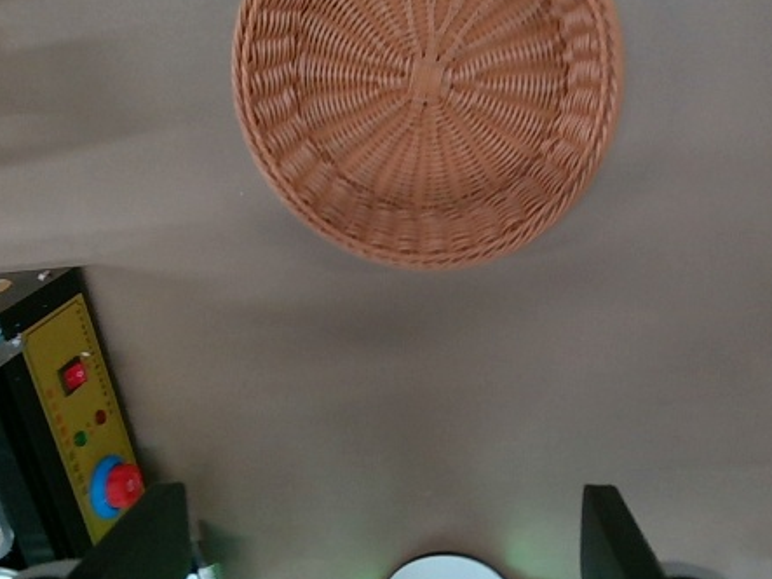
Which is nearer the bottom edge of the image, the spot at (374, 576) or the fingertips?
The spot at (374, 576).
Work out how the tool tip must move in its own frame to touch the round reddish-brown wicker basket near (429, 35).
Right by 0.2 inches / up by 7.1 inches / forward by 16.0 inches.
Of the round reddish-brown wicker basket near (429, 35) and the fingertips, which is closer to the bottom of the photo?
The fingertips.
